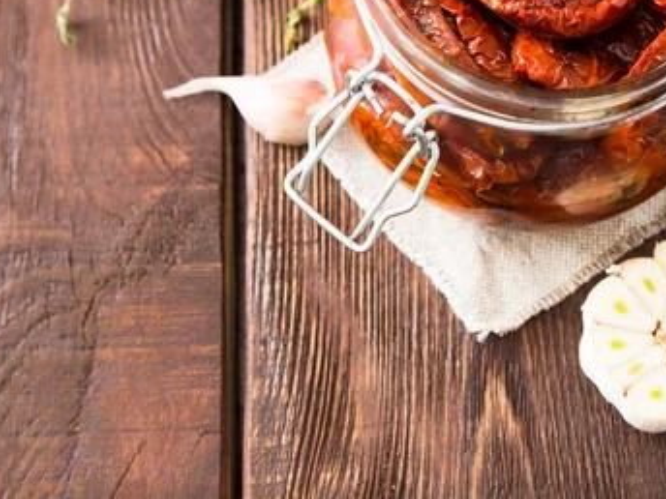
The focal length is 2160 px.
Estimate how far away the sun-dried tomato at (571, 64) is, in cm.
56.2
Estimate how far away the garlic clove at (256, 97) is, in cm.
64.6
